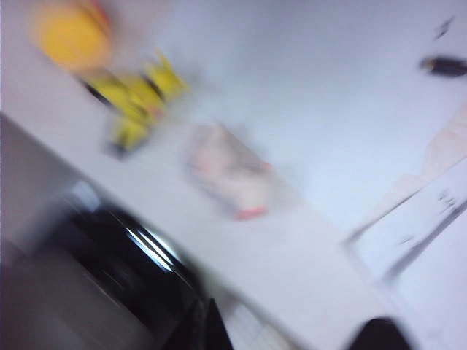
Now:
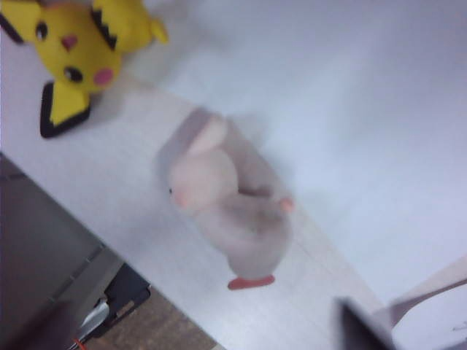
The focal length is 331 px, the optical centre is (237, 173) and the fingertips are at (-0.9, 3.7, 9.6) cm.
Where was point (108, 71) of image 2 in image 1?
[161, 110]
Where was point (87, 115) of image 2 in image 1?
[148, 141]
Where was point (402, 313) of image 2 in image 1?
[360, 235]
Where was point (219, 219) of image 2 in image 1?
[227, 176]
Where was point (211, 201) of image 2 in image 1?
[223, 167]
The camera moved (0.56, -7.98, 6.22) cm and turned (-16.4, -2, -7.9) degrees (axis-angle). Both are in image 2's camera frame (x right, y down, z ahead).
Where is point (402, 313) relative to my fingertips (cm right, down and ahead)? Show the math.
Match in image 1: (360, 235)
Lens distortion: small
Corrected for the turn = (360, 235) rotated by (16.4, 2, 7.9) degrees = (368, 157)
Disparity in y = 157 - 313 = -156 px
Pixels from centre = 157 - 173 = -16 px
Depth = (focal length · move down - pixels from centre · move ahead) / disparity = (331 · (-7.98) - (-16) · 6.22) / (-156) = (-2641.38 - (-99.52)) / (-156) = -2541.86 / (-156) = 16.3 cm
Right of the camera = (x - centre x) · depth / focal length = (402 - 237) · 16.3 / 331 = 8.1 cm
Down from the camera = (y - centre y) · depth / focal length = (313 - 173) · 16.3 / 331 = 6.9 cm
From the fingertips = (right, down, depth) - fingertips = (8.1, 6.9, 16.3) - (-0.9, 3.7, 9.6) = (9.0, 3.2, 6.7) cm
Between the fingers? no
